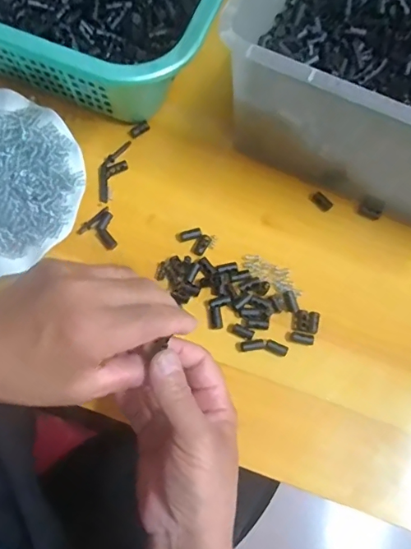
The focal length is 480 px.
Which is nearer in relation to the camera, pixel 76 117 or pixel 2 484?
pixel 2 484

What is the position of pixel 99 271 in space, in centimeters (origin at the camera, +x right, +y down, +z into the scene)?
(-6.4, -0.1, 28.9)

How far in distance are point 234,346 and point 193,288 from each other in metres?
0.062

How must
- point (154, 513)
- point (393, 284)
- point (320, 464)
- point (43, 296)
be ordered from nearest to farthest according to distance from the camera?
point (43, 296)
point (154, 513)
point (320, 464)
point (393, 284)

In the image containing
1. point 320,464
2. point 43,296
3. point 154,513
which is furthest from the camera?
point 320,464

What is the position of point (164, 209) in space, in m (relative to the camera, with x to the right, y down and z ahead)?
(-0.038, -0.059, 0.455)

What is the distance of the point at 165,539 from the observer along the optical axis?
28.6 cm

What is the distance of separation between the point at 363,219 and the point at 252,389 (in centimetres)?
19.1

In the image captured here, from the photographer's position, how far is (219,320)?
41.7 cm

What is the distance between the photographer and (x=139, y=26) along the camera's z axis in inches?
18.05

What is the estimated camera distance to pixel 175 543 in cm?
28.4

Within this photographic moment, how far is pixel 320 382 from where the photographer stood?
41.3cm

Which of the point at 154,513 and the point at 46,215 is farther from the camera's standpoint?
the point at 46,215

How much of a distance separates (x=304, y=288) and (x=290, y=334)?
0.145 feet

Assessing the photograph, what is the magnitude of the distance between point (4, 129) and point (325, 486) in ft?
1.377

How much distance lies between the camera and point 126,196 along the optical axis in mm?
454

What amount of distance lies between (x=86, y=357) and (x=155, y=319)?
0.046m

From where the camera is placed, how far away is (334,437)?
403 millimetres

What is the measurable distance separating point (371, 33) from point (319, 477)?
0.401 meters

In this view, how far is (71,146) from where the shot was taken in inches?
17.28

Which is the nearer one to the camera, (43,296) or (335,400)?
(43,296)

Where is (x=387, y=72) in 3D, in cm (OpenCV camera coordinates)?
(16.8, -18.6, 48.9)

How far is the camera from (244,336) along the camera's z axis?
41.6 centimetres
